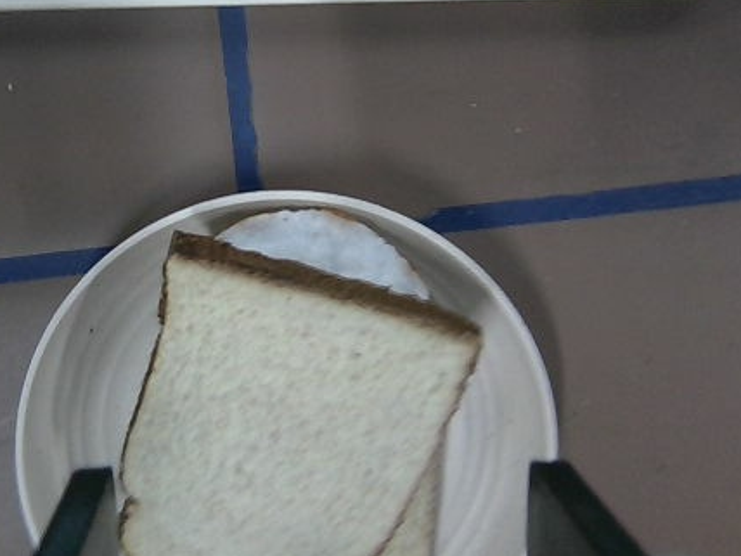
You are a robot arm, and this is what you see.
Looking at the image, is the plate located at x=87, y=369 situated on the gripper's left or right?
left
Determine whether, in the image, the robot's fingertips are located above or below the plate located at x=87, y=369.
below
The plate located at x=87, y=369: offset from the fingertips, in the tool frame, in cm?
7.9 left, 2.4 down and 15.1 forward
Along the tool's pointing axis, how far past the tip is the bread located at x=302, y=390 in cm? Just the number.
11.2
